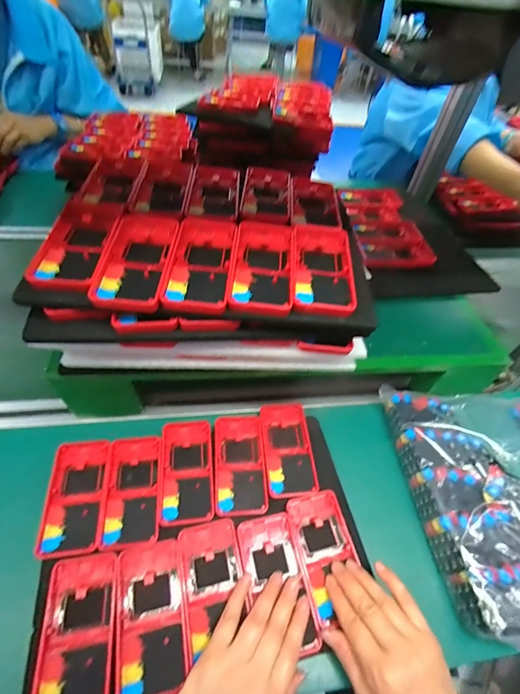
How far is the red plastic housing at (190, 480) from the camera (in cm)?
41.5
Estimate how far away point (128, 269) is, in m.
0.335
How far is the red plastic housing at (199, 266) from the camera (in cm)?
35.6
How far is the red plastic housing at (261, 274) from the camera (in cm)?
35.5
